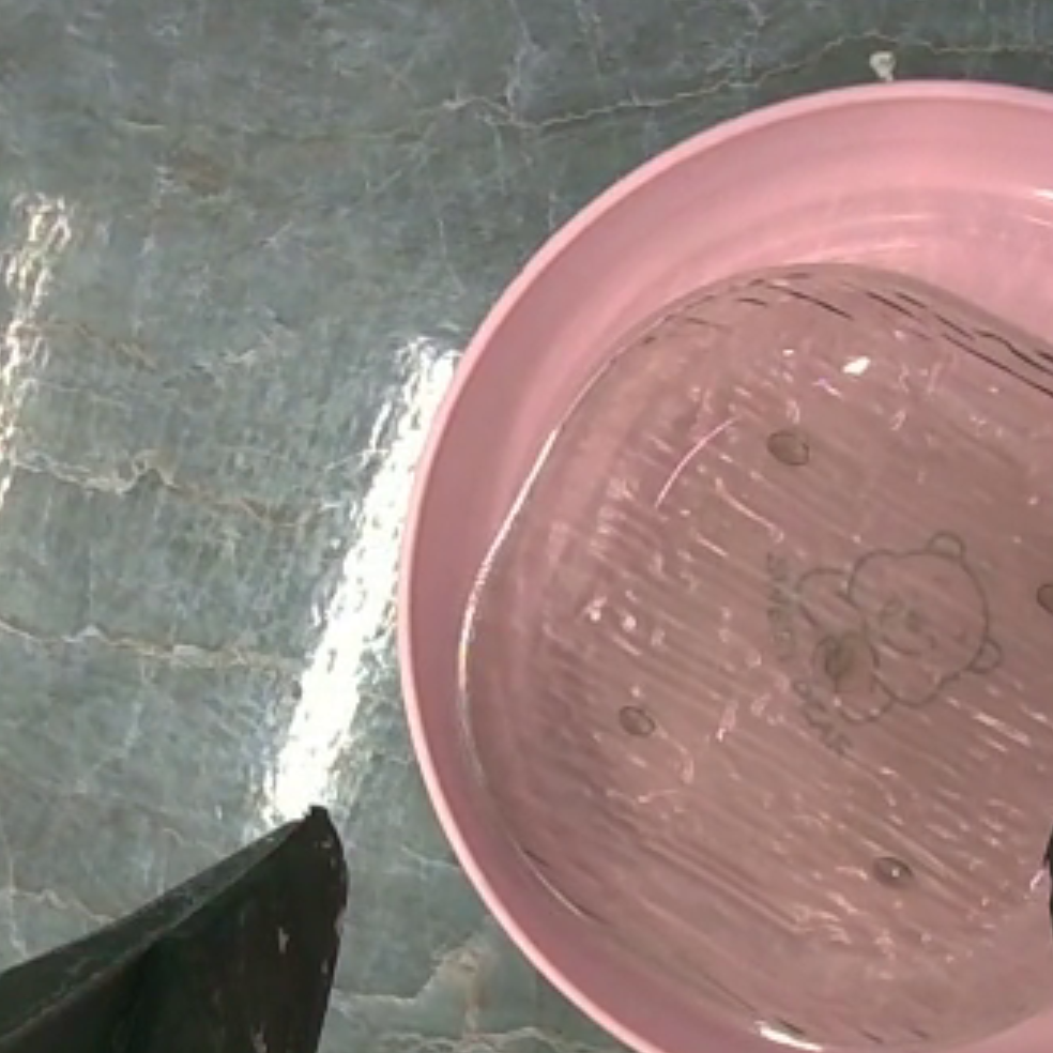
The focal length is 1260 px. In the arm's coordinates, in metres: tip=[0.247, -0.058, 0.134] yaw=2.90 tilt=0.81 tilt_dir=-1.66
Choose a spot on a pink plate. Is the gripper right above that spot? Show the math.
Pink plate: pixel (1041, 210)
Going straight down, the gripper lands at: (790, 745)
Gap right in the image ≈ 0.049 m
Gap up in the image ≈ 0.105 m
Image right, in the arm's axes = (cos(yaw), sin(yaw)) = (cos(2.90), sin(2.90)) = (-0.971, 0.239)
Image up, in the arm's axes = (-sin(yaw), cos(yaw)) = (-0.239, -0.971)
Move = gap right * image right + gap up * image up = 0.049 * (-0.971, 0.239) + 0.105 * (-0.239, -0.971) = (-0.073, -0.090) m
Target = tip + move = (0.247, -0.058) + (-0.073, -0.090) = (0.174, -0.148) m
Distance to move = sqrt((-0.073)^2 + (-0.090)^2) = 0.116 m
Lined up (within 0.02 m)? 0.116 >= 0.02, so no
